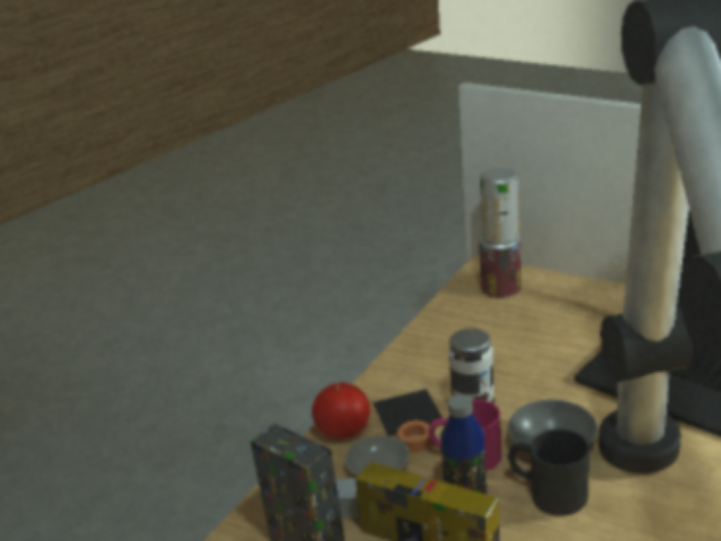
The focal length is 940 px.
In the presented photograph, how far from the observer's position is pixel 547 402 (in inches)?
53.36

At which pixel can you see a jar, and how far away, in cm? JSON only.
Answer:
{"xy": [471, 365], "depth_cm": 132.7}

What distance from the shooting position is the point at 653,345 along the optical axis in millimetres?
1158

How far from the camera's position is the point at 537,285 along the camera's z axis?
1.72 metres

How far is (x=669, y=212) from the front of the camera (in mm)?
1058

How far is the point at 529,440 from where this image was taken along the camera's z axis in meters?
1.33

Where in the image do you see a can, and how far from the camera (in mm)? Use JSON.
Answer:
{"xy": [500, 269], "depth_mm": 1654}

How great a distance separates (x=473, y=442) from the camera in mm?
1159

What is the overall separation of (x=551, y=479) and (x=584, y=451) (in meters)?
0.07

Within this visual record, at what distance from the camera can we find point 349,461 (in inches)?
52.02

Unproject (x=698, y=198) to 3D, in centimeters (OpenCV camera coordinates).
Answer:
(29.6, -6.4, 79.4)

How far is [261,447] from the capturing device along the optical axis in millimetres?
1135

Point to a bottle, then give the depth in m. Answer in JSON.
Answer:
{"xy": [463, 447], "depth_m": 1.158}

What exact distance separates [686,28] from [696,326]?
1.171 ft

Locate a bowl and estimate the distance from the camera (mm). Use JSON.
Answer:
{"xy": [377, 451], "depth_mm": 1348}

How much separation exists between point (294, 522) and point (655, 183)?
23.34 inches

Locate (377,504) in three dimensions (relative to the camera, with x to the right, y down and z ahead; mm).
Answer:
(21, 292, 1177)
